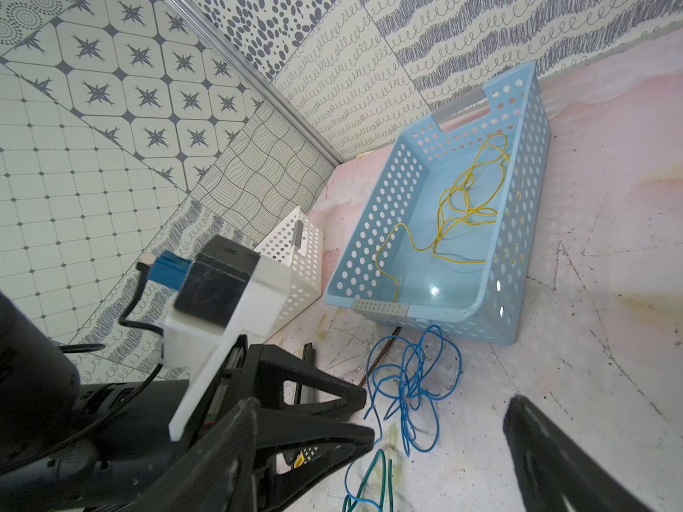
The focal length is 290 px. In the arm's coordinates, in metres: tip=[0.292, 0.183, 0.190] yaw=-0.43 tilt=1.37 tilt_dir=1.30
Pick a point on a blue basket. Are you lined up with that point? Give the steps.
Blue basket: at (455, 295)
Where the gripper would land if lowered vertically: (549, 506)
Gap right in the image: about -0.025 m
Gap up in the image: about 0.172 m
Image right, in the arm's axes = (cos(yaw), sin(yaw)) = (cos(-0.43), sin(-0.43)) = (0.909, -0.417)
Image up, in the arm's axes = (-sin(yaw), cos(yaw)) = (0.417, 0.909)
Move = gap right * image right + gap up * image up = -0.025 * (0.909, -0.417) + 0.172 * (0.417, 0.909) = (0.049, 0.167) m
New position = tip + move = (0.292, 0.183) + (0.049, 0.167) = (0.341, 0.350) m
Distance to move = sqrt(0.049^2 + 0.167^2) = 0.174 m
Lined up (within 0.02 m)? 0.174 >= 0.02, so no
